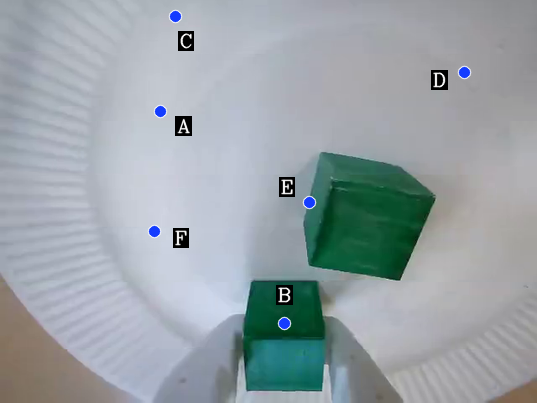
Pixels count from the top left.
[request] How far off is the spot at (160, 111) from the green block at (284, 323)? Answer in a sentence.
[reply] The Euclidean distance from the green block at (284, 323) to the spot at (160, 111) measures 64 mm.
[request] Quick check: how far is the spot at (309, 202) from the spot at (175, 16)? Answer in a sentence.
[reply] The spot at (309, 202) and the spot at (175, 16) are 54 mm apart.
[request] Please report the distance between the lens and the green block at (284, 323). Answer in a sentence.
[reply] As far as I can tell, the green block at (284, 323) is 79 mm from the camera.
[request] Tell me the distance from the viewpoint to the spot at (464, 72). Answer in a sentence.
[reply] The range from the camera to the spot at (464, 72) is 68 mm.
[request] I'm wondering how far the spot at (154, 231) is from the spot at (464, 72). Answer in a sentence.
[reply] As the crow flies, the spot at (464, 72) to the spot at (154, 231) is 89 mm.
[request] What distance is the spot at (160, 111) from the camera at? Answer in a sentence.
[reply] The spot at (160, 111) lies at roughly 72 mm from the camera.
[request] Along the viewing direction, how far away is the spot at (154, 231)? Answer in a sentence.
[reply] Measured from the camera, the spot at (154, 231) is 86 mm away.
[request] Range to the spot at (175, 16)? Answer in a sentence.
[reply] The distance from the camera to the spot at (175, 16) comes out to 64 mm.
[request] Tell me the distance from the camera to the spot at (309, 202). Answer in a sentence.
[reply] The range from the camera to the spot at (309, 202) is 80 mm.
